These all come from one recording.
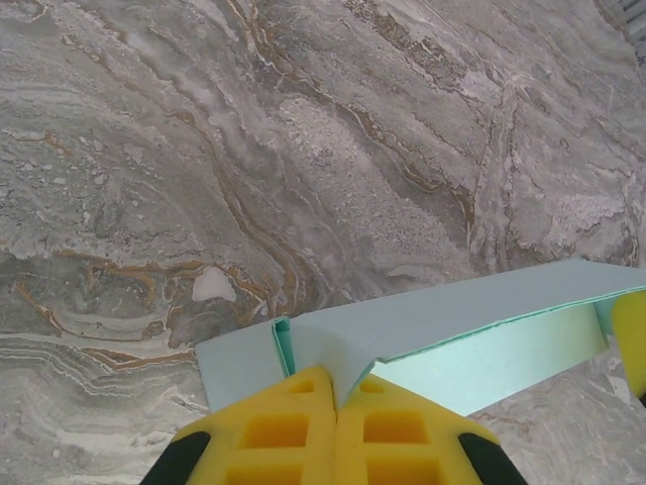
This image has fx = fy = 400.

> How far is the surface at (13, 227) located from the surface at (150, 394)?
About 4 inches.
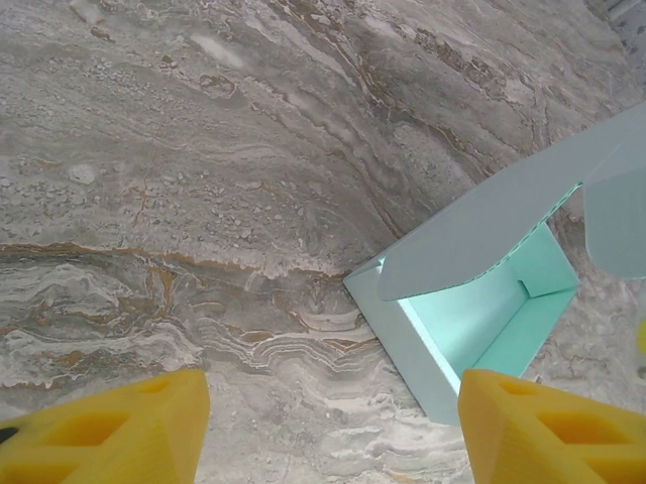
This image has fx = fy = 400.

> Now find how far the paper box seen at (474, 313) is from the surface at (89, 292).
About 9 inches.
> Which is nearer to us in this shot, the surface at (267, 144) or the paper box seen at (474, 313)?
The surface at (267, 144).
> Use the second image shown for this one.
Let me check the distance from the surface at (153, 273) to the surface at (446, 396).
About 6 inches.
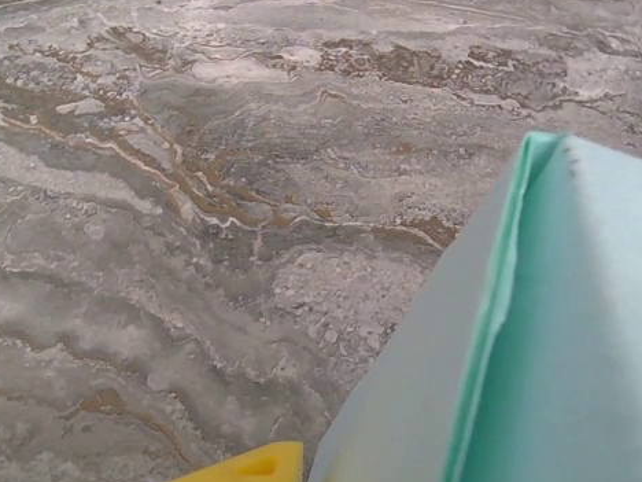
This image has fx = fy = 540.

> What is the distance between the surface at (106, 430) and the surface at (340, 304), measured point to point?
About 3 inches.
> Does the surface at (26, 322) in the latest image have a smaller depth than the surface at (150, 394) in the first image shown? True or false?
True.
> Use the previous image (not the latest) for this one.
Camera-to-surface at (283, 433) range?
About 8 inches.
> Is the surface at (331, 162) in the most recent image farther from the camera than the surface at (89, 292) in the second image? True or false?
True.
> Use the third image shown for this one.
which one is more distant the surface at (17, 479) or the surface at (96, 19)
The surface at (96, 19).
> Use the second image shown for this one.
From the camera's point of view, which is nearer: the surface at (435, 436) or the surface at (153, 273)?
The surface at (153, 273).
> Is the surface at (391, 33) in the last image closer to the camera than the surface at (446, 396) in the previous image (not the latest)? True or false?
False.
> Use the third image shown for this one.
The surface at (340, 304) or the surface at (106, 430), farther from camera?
The surface at (340, 304).
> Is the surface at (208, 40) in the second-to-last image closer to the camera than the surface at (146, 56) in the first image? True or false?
False.
